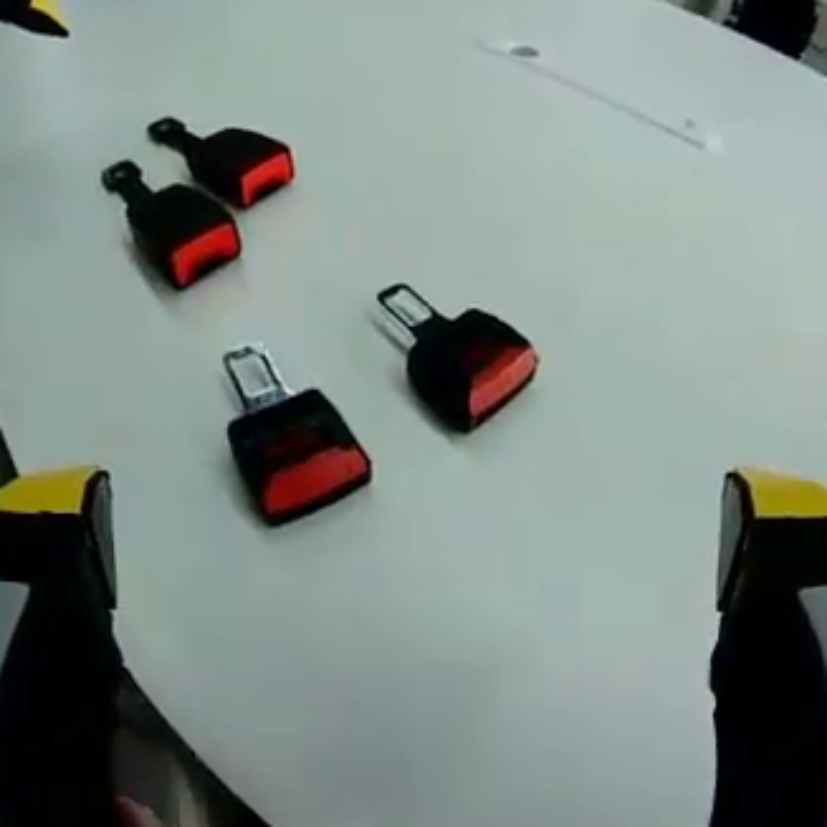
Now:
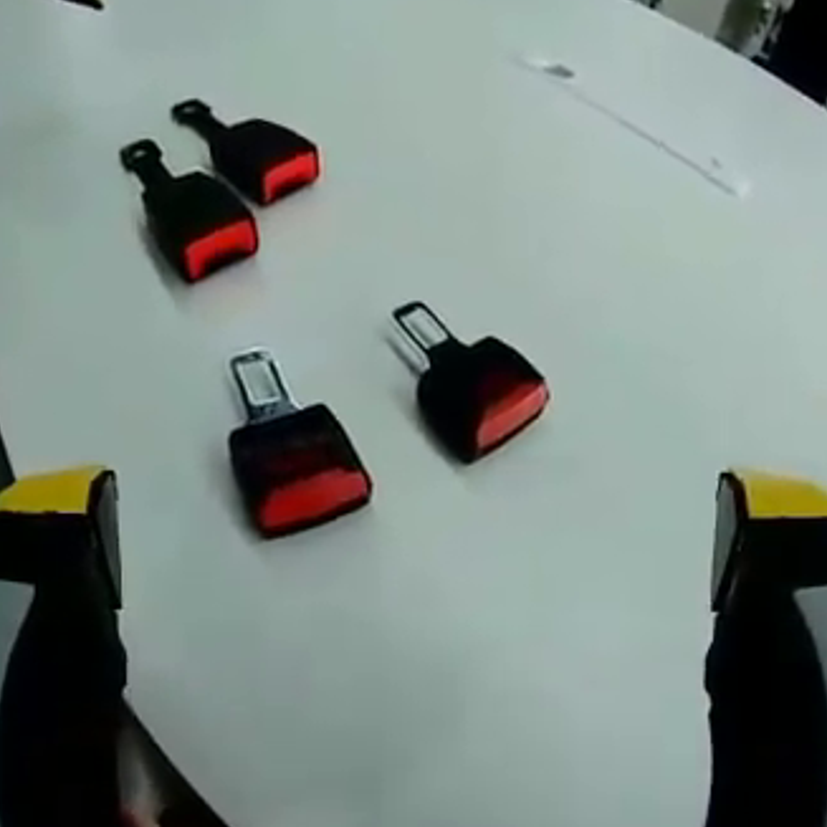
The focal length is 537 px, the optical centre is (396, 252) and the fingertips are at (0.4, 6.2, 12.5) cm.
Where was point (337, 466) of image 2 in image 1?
[334, 447]
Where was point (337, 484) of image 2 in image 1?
[336, 464]
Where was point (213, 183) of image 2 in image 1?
[193, 193]
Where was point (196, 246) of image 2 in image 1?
[181, 253]
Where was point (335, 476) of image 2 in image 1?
[333, 457]
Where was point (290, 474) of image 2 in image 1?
[289, 458]
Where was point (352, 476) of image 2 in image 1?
[350, 456]
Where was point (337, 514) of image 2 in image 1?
[339, 495]
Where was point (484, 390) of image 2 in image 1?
[470, 360]
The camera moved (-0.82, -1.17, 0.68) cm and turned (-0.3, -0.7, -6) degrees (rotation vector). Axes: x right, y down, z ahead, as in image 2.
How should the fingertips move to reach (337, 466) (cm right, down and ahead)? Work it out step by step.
Same point in image 1: (334, 447)
Lens distortion: too large to triangulate
Estimated depth ≈ 21.1 cm
Right of the camera ≈ -2.5 cm
Down from the camera ≈ 8.9 cm
Offset = (right, down, depth) - fingertips = (-2.5, 8.9, 21.1) - (0.4, 6.2, 12.5) = (-2.9, 2.7, 8.6) cm
Would closing now pinch that exact spot? no
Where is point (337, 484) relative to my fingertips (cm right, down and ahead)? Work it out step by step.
Same point in image 1: (336, 464)
Lens distortion: too large to triangulate
Estimated depth ≈ 20.8 cm
Right of the camera ≈ -2.4 cm
Down from the camera ≈ 9.6 cm
Offset = (right, down, depth) - fingertips = (-2.4, 9.6, 20.8) - (0.4, 6.2, 12.5) = (-2.8, 3.4, 8.3) cm
Would closing now pinch that exact spot? no
